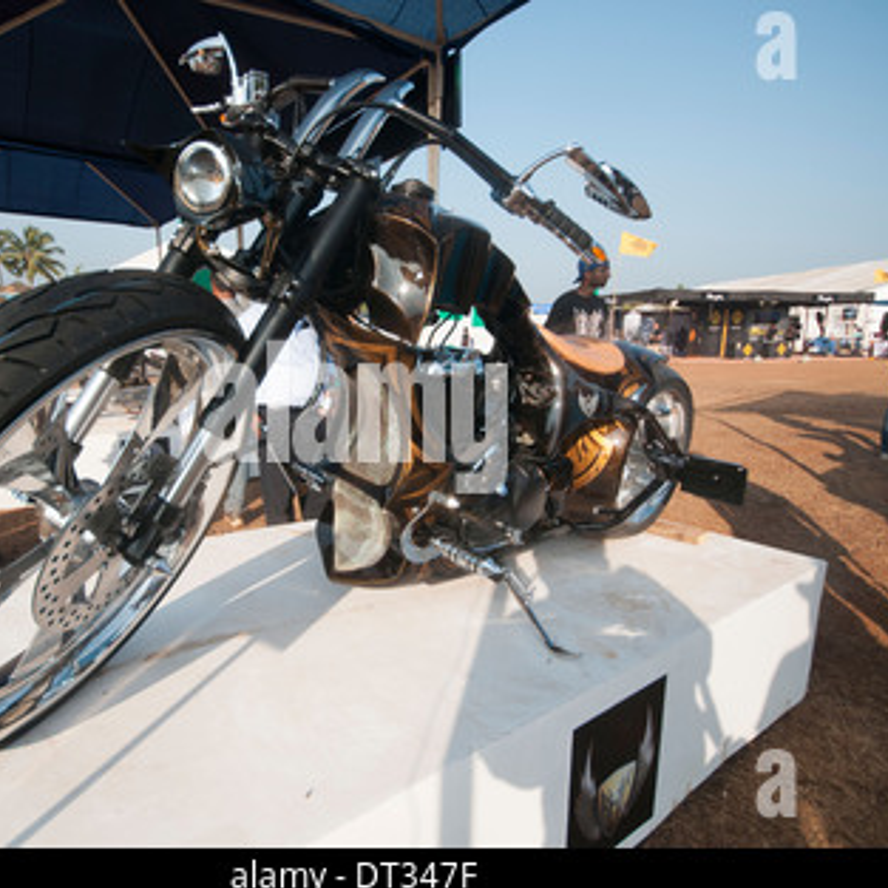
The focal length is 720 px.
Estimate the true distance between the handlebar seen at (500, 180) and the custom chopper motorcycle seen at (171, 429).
0.76 m

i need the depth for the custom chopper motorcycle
1.19 m

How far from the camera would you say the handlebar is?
1.34 m

